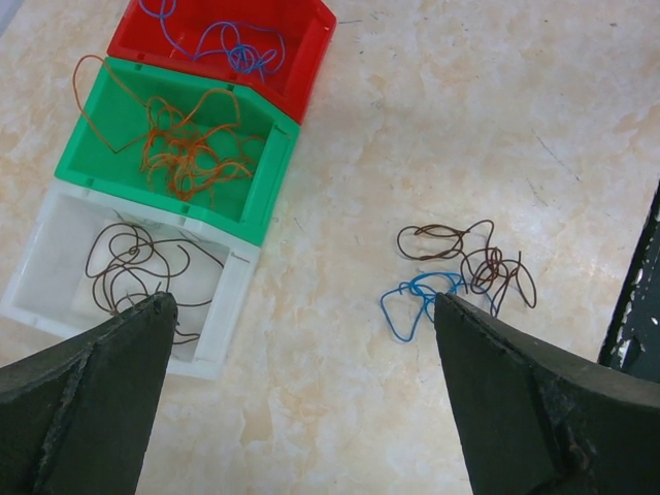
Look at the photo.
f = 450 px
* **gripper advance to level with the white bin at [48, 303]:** 0.139 meters
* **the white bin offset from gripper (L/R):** left 0.231 meters
